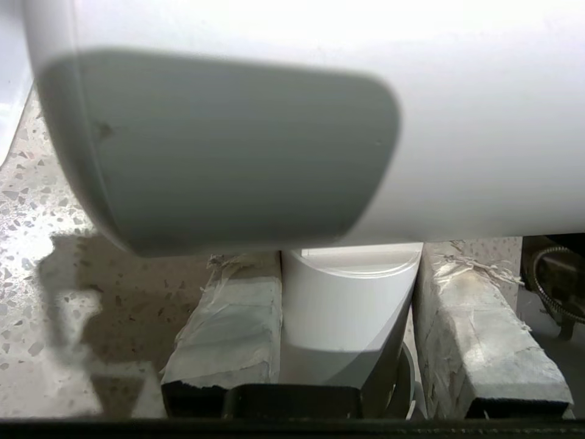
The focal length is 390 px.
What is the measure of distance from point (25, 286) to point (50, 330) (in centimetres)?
1.9

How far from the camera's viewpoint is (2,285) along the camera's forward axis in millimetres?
150

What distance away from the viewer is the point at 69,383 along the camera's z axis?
0.157m

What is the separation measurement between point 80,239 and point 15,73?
70 millimetres

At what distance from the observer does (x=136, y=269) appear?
0.171 meters

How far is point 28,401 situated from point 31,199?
7.7 centimetres

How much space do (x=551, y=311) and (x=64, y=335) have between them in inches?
32.27

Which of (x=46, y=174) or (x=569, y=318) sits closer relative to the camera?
(x=46, y=174)

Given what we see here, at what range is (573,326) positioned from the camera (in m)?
0.737

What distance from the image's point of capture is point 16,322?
0.495 feet

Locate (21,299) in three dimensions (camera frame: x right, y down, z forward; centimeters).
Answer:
(-10.4, 3.0, 15.2)

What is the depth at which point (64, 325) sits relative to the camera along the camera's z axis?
0.518 ft

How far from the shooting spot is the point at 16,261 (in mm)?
153

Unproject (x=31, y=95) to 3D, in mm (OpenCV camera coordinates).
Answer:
(-105, -50, 159)

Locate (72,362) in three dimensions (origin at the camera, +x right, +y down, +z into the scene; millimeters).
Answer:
(-88, 57, 158)

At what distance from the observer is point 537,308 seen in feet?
2.312

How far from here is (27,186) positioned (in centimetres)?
15.6
